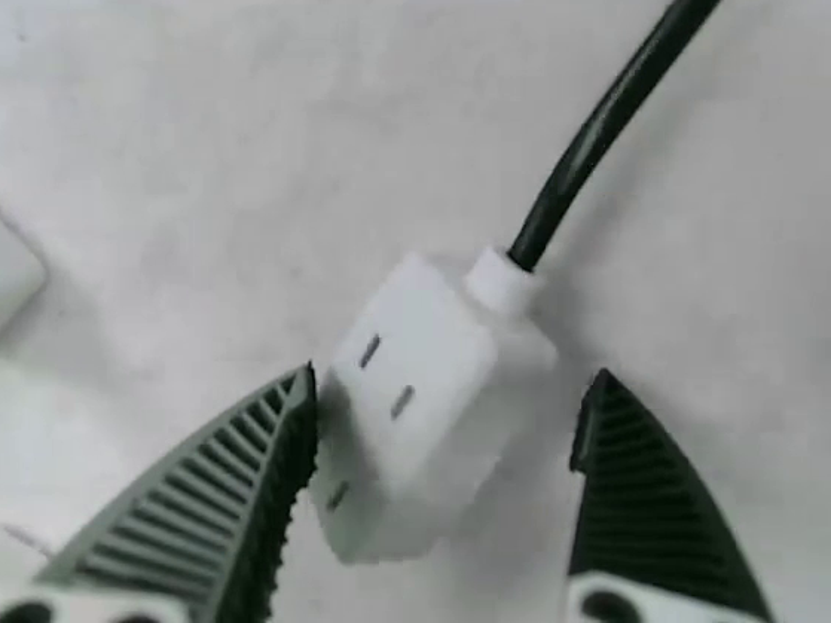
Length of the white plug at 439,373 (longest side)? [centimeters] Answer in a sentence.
End to end, the white plug at 439,373 spans about 5.9 centimeters.
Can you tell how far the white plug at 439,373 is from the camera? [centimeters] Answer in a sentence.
The range from the camera to the white plug at 439,373 is 10.8 centimeters.
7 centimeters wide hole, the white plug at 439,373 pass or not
Yep.
